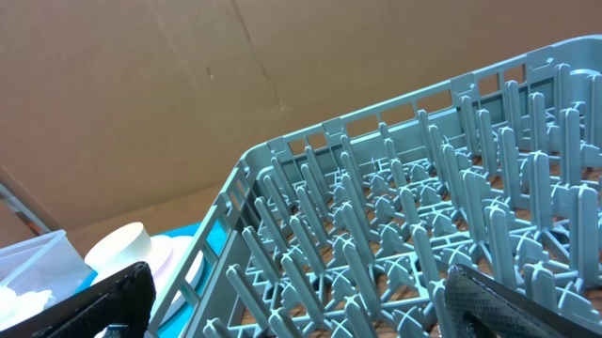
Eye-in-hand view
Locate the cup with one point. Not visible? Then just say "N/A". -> (x=118, y=249)
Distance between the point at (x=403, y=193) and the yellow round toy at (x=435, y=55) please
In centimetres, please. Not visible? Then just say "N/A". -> N/A
